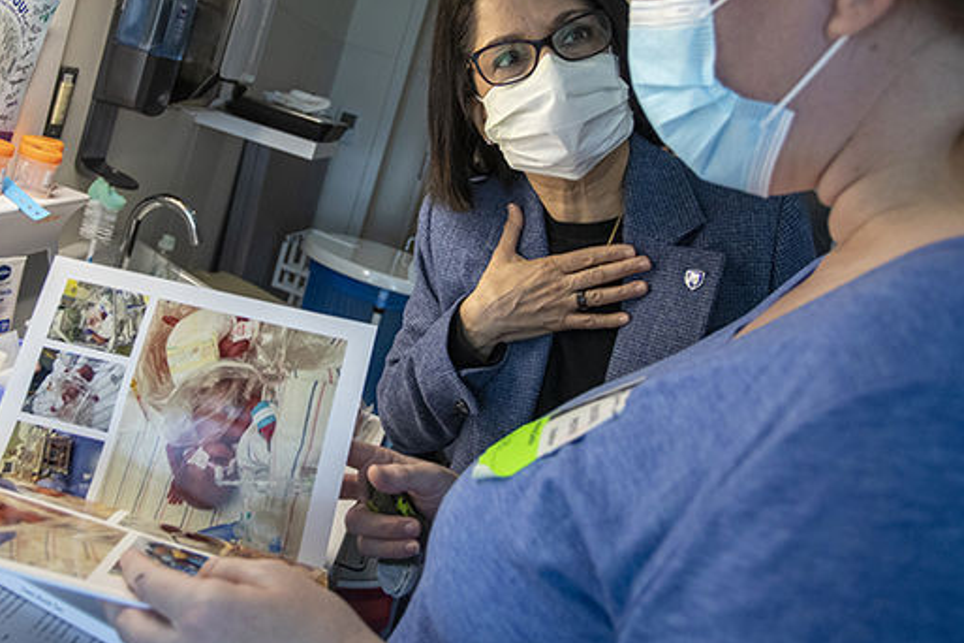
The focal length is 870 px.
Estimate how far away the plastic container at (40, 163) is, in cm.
145.1
